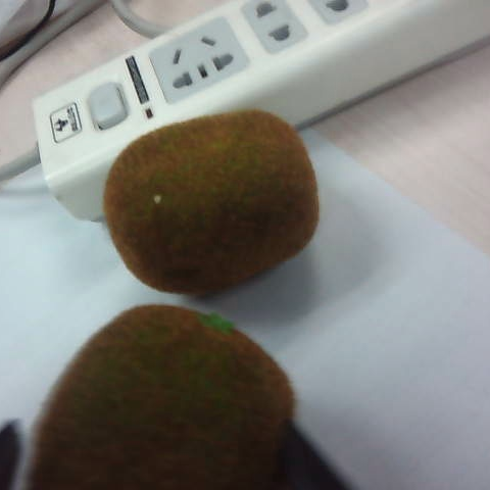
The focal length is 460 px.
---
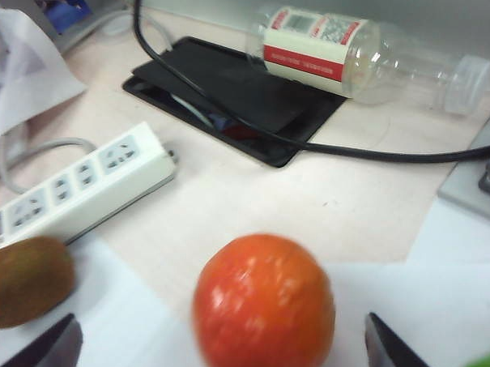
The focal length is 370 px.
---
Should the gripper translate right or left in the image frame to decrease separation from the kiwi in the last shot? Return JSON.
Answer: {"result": "left"}
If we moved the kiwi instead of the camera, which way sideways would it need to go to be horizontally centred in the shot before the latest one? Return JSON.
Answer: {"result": "right"}
